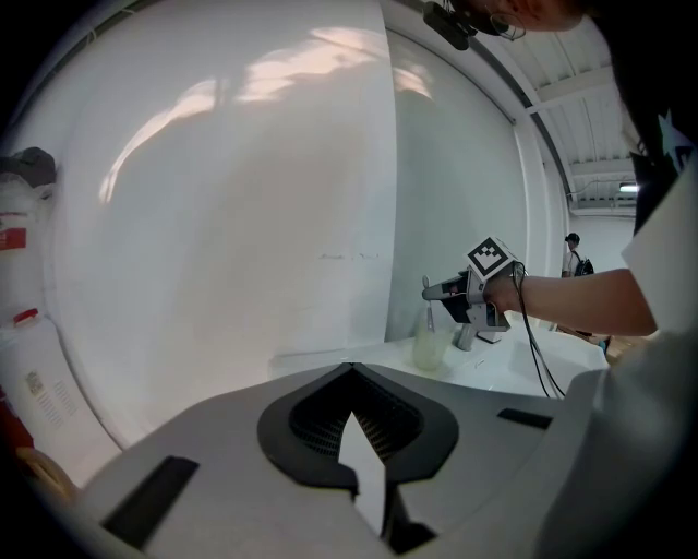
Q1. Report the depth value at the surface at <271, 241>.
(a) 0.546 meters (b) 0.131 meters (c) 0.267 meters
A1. (c)

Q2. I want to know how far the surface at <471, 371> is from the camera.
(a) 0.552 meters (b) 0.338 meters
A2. (b)

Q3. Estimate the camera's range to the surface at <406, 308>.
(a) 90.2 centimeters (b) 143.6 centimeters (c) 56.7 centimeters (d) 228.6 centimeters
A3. (c)

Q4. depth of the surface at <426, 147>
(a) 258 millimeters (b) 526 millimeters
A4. (b)

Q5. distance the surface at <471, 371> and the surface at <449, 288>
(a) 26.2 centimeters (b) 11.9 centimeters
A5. (a)

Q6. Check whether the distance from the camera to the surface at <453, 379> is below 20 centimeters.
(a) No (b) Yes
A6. (a)

